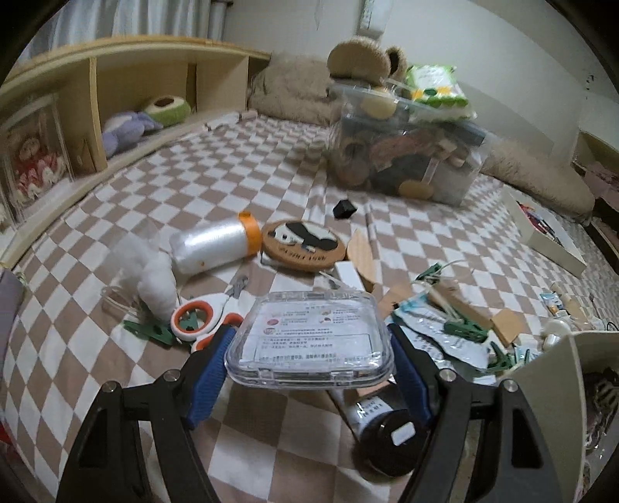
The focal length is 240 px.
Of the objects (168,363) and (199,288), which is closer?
(168,363)

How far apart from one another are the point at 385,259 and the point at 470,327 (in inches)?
5.71

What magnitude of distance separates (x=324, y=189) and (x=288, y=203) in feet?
0.291

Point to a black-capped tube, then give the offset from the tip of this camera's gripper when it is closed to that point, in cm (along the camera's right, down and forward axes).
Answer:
(387, 437), offset (5.0, 7.2, -1.8)

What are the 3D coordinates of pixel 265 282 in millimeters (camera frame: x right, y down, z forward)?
(-40, 17, 225)

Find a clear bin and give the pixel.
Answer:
(402, 155)

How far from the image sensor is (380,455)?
4.20 inches

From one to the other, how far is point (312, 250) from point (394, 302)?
0.101 meters

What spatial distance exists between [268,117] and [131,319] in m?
0.871

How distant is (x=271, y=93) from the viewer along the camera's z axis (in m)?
0.750

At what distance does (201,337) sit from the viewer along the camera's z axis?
15.2 cm

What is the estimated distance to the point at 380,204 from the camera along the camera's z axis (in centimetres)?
41.0

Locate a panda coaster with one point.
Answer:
(304, 244)

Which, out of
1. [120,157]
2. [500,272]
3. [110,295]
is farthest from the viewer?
[120,157]

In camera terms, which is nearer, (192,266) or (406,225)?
(192,266)

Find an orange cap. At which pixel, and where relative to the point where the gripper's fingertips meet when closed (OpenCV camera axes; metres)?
(250, 235), offset (-0.055, -0.064, 0.094)

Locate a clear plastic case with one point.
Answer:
(310,341)

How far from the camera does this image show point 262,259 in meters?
0.242

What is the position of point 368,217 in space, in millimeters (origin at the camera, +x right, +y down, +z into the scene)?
(95, -74, 355)

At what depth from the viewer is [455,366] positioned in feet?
0.478

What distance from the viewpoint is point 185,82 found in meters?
0.674

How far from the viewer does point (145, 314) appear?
15.8 cm
